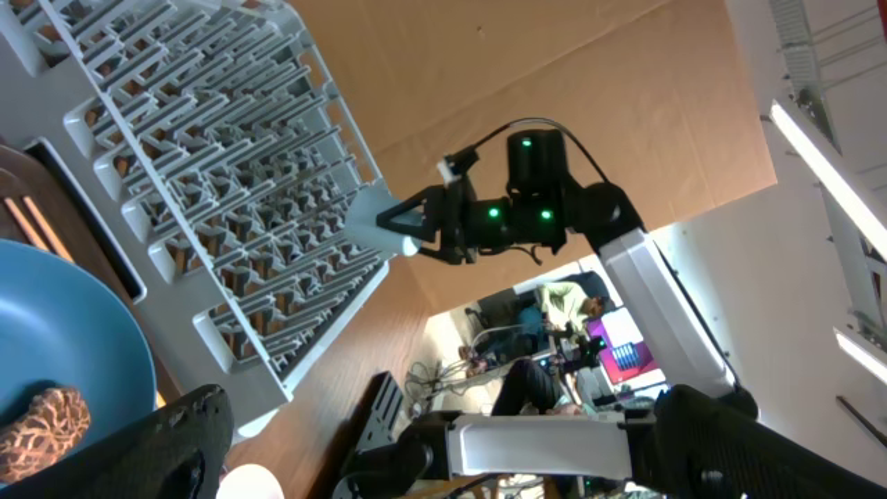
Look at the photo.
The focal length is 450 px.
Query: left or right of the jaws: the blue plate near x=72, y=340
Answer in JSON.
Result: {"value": "left"}
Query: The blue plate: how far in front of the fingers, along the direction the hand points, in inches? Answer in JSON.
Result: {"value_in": 8.0}
